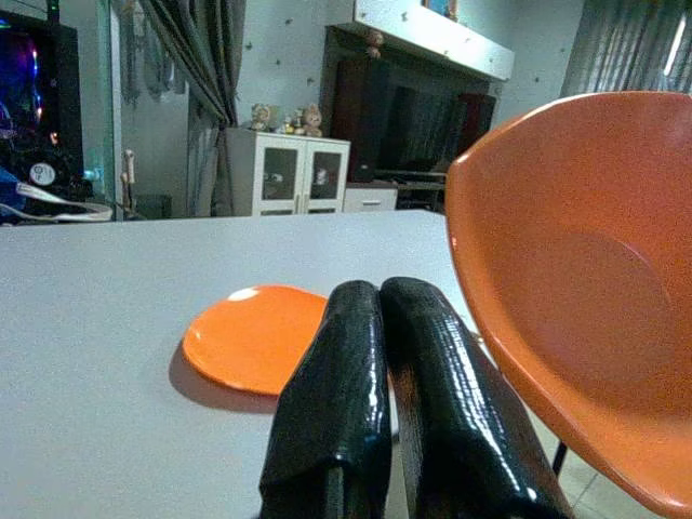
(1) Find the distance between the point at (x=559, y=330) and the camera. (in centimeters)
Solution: 24.3
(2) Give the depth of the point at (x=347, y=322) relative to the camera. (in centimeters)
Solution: 7.5
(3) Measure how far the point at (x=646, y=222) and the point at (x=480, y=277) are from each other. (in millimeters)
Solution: 127
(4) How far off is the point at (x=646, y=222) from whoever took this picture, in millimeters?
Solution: 276
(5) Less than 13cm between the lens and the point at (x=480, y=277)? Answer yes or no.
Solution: No.
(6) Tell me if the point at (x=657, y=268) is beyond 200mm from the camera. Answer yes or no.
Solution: Yes.
